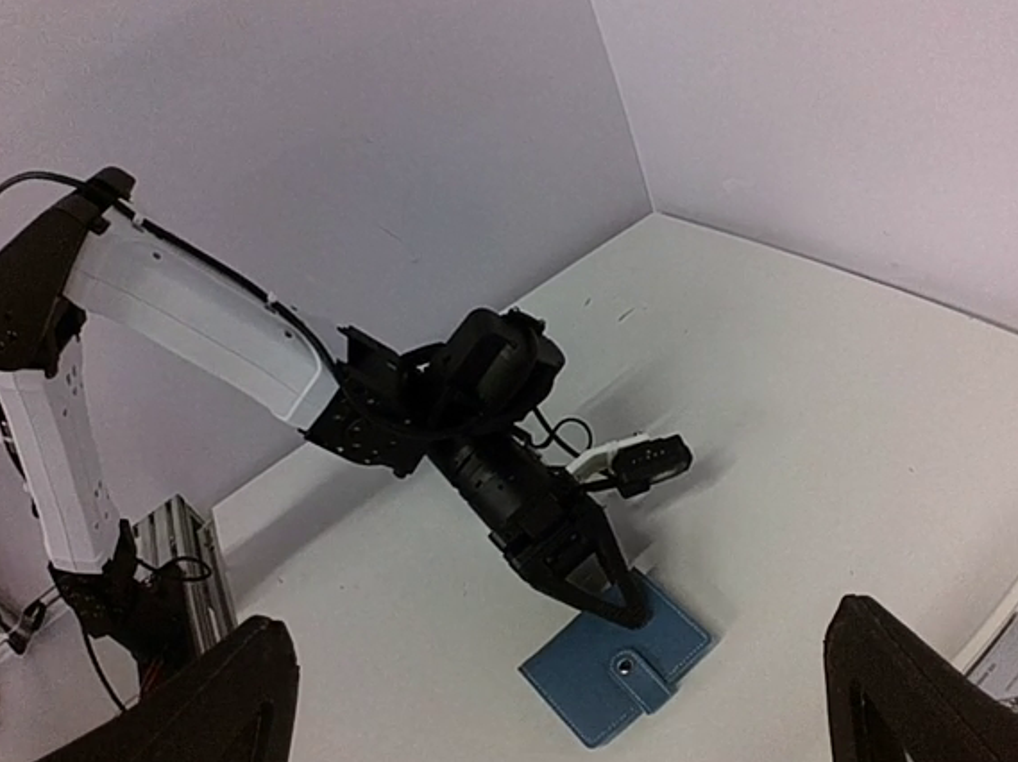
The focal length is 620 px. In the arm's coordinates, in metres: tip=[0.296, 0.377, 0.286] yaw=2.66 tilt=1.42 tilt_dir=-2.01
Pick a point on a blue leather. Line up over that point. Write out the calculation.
Blue leather: pixel (605, 675)
Going straight down, the gripper lands: below the image
Error right in the image ≈ -0.051 m
Error up in the image ≈ 0.121 m
Image right, in the arm's axes = (cos(yaw), sin(yaw)) = (cos(2.66), sin(2.66)) = (-0.886, 0.463)
Image up, in the arm's axes = (-sin(yaw), cos(yaw)) = (-0.463, -0.886)
Move = error right × image right + error up × image up = -0.051 × (-0.886, 0.463) + 0.121 × (-0.463, -0.886) = (-0.011, -0.131) m
Goal = tip + move = (0.296, 0.377) + (-0.011, -0.131) = (0.285, 0.246) m
Distance to move = √((-0.011)² + (-0.131)²) = 0.131 m
Lined up to begin with (within 0.02 m)? 0.131 ≥ 0.02, so no
